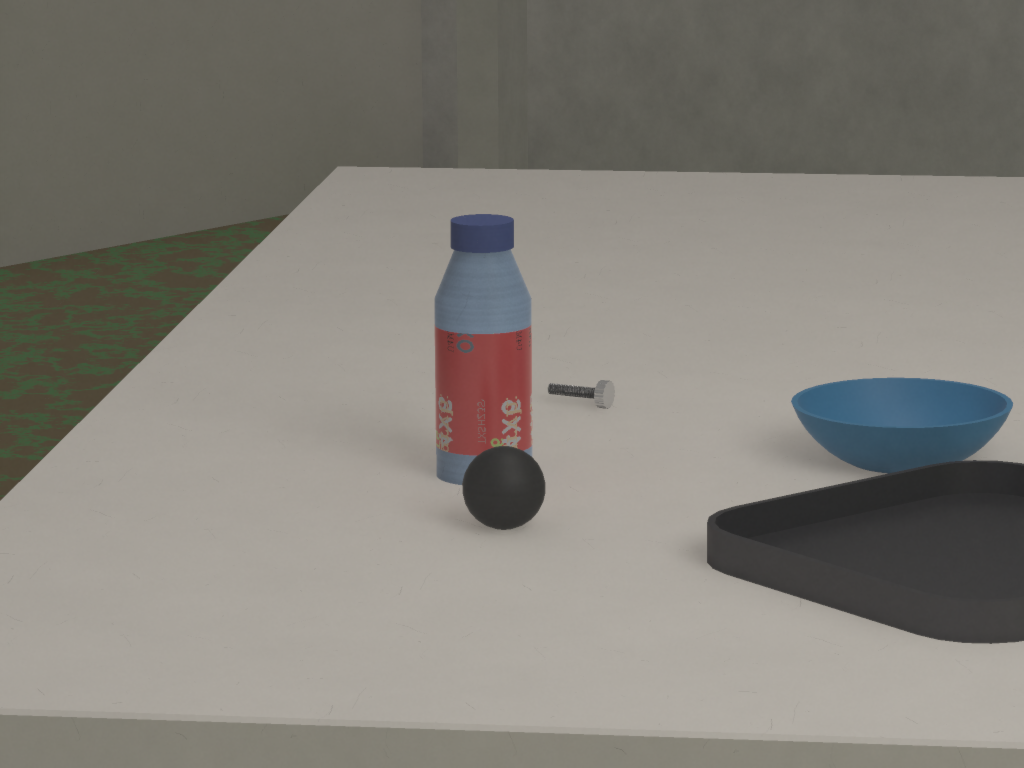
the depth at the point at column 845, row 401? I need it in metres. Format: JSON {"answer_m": 2.04}
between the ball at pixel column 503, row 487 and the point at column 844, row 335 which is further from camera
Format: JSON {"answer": "point at column 844, row 335"}
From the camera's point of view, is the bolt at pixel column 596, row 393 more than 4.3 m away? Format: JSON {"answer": false}
